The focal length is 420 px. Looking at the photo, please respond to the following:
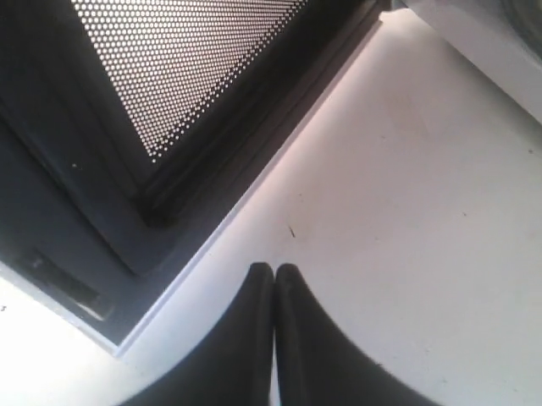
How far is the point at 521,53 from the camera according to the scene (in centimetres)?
26.2

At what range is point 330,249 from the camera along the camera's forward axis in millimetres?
251

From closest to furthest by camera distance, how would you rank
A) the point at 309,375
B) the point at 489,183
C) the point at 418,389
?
the point at 309,375, the point at 418,389, the point at 489,183

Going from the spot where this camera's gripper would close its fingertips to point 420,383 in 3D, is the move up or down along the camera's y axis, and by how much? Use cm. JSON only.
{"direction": "down", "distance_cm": 6.3}

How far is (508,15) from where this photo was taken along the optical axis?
0.921 feet

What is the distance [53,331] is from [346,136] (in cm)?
22.4

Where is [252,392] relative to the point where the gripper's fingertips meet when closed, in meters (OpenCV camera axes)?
(-0.002, -0.002, -0.060)

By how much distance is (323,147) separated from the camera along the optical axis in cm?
30.2

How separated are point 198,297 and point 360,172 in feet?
0.44

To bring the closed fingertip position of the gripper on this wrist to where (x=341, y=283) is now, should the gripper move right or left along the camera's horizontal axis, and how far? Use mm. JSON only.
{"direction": "right", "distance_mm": 41}

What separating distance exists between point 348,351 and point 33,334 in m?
0.22

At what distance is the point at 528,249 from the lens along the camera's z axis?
241 millimetres

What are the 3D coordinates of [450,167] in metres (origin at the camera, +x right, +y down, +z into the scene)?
(0.121, -0.012, 0.282)

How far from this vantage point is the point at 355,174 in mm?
285

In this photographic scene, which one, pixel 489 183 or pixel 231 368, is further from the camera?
pixel 489 183

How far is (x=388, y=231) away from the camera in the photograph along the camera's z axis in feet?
0.84

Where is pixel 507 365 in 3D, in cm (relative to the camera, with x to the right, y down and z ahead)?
(11.5, 8.7, 20.4)

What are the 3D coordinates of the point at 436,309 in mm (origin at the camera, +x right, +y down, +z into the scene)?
(89, 66, 224)

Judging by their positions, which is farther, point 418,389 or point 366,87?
point 366,87

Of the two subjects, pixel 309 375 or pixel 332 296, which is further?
pixel 332 296

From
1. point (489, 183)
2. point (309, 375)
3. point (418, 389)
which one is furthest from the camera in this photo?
point (489, 183)

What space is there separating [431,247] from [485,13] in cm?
16.9

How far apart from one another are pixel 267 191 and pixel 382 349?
0.12 m

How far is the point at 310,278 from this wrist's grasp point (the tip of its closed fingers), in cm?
12.4

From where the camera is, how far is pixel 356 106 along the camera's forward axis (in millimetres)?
326

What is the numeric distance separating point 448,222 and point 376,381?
0.692ft

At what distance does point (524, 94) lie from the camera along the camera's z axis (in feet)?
0.89
